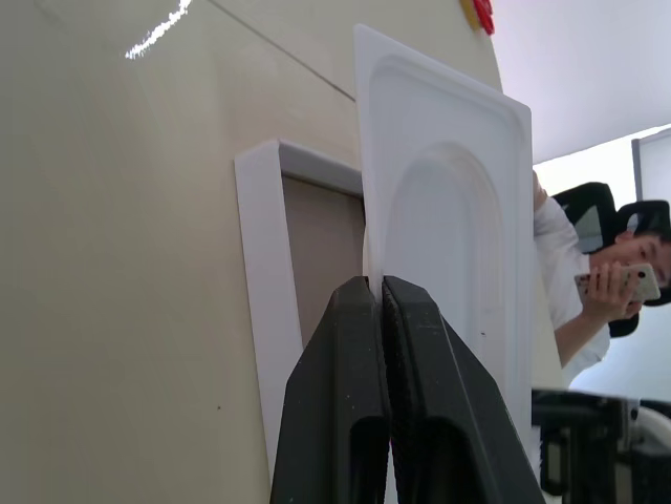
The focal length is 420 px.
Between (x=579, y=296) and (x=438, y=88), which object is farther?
(x=579, y=296)

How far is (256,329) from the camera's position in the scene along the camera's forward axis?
14.5cm

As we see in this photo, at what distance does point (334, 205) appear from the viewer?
0.200 meters

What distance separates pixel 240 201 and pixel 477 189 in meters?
0.088

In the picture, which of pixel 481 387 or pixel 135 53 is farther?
pixel 135 53

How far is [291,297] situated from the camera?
146mm

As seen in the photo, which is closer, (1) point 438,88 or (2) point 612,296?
(1) point 438,88

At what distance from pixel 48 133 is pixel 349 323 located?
0.094 meters

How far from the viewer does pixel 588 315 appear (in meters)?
0.907

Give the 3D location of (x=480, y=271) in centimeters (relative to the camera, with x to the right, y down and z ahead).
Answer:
(5.7, 0.7, 16.3)

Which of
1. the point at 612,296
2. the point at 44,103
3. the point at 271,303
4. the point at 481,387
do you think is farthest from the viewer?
the point at 612,296

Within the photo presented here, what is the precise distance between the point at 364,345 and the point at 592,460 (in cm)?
20.7

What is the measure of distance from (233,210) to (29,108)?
0.213ft

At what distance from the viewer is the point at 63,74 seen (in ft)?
0.367

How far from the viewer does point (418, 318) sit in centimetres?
7.4

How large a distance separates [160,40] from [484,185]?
0.126 metres

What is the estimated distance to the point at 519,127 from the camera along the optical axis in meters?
0.165

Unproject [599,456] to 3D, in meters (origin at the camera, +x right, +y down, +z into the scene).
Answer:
(0.132, 0.101, 0.205)

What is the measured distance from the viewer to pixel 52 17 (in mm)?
113

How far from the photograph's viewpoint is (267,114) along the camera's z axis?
17.8 centimetres

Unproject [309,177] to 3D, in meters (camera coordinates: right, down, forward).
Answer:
(-0.012, -0.034, 0.184)

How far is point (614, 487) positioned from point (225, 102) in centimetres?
24.8

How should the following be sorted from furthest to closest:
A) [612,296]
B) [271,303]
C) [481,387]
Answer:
[612,296] > [271,303] > [481,387]
